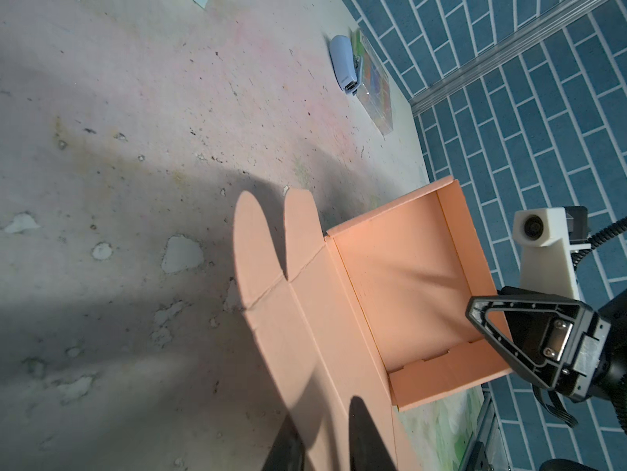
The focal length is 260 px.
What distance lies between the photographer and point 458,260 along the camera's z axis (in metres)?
0.231

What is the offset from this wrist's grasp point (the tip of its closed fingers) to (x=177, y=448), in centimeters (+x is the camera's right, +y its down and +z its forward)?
(-6.1, 2.7, 1.9)

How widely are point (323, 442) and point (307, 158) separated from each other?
0.218 metres

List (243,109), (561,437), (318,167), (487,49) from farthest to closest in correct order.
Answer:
(487,49), (561,437), (318,167), (243,109)

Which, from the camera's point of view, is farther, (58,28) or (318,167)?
(318,167)

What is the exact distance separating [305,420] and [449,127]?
0.838m

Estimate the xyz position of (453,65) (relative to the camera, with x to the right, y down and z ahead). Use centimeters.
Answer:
(36.9, -41.1, 70.7)

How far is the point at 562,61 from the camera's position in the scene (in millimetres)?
602

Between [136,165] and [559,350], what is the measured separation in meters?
0.289

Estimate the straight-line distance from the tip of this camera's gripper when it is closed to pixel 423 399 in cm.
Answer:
16.8

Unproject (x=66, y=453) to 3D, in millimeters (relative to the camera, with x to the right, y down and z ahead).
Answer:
(-83, 68, 87)

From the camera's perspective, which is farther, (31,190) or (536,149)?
(536,149)

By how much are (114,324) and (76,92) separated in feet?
0.318

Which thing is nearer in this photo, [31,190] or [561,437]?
[31,190]

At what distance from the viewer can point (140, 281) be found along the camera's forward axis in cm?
12.0

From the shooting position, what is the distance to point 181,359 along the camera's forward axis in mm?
121

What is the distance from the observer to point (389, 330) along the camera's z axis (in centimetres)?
24.4

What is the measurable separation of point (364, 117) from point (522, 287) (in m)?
0.301

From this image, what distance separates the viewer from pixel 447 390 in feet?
0.680

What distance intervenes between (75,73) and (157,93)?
1.35 inches

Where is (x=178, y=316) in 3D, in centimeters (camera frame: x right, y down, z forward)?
(-6.4, 3.7, 12.7)

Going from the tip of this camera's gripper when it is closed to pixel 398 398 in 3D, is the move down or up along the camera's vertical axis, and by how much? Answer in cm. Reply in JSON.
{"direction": "down", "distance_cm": 7.7}

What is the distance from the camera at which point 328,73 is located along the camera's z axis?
0.354 meters

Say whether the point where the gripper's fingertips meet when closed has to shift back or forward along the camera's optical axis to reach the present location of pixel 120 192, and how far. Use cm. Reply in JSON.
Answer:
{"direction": "forward", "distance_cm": 3.6}

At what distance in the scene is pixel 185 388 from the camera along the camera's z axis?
0.119 metres

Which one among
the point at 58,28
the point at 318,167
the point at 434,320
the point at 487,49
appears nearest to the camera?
the point at 58,28

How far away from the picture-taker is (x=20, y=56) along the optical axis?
116 millimetres
